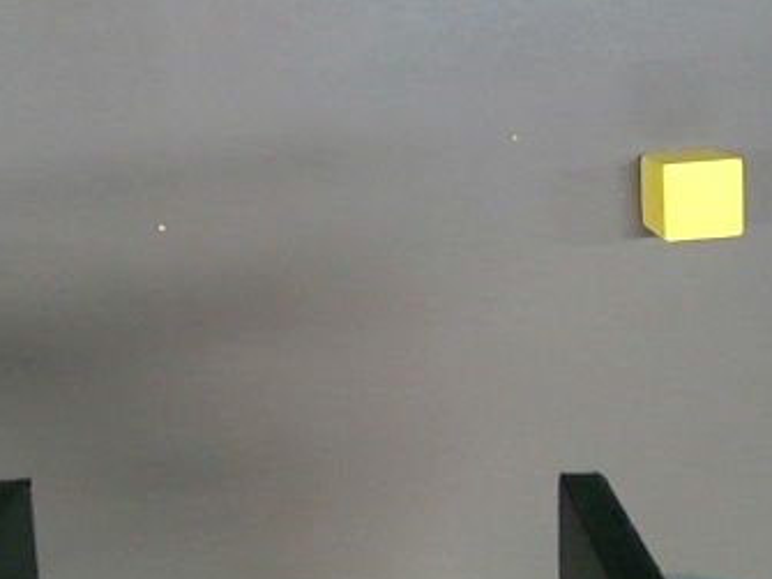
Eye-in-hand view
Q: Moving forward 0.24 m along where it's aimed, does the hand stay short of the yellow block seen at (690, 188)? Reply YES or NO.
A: YES
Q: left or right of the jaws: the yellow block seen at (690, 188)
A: right
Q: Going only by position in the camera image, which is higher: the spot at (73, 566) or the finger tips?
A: the finger tips
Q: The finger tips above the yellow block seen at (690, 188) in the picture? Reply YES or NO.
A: NO
